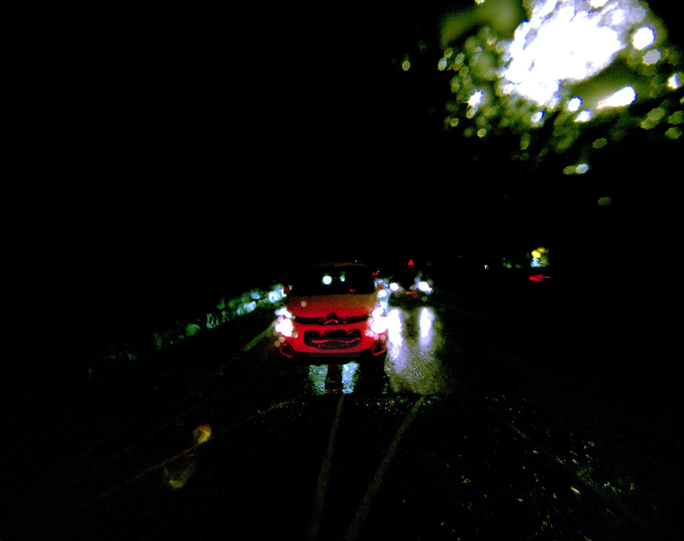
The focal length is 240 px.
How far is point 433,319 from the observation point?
25.6 ft

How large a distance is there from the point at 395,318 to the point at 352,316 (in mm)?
4884

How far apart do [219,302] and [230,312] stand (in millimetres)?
612

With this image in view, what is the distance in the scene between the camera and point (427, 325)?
703 cm

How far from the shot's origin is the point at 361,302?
4031 millimetres

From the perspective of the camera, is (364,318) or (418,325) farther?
(418,325)

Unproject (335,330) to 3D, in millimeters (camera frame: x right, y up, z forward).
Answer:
(-114, -803, 3387)

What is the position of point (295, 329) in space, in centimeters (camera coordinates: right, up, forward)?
(-70, -82, 349)

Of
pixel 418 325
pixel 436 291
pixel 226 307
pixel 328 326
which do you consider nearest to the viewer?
pixel 328 326

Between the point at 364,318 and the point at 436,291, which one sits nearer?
the point at 364,318

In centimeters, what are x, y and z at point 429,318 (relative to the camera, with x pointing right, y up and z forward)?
(285, -150, 792)

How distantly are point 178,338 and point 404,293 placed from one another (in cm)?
891

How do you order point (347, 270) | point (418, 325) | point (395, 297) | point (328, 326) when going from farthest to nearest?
point (395, 297), point (418, 325), point (347, 270), point (328, 326)

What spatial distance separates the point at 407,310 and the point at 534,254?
255 feet

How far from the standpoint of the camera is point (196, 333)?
5.04 metres

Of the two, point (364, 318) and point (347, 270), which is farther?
point (347, 270)

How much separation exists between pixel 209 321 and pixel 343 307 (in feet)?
11.6

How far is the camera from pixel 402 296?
11.2m

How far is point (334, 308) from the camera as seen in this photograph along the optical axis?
3.90 m

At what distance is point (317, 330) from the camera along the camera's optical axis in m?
3.49

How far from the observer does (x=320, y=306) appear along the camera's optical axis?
4.03 meters

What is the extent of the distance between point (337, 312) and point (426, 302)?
8354 mm

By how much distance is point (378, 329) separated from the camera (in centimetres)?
361
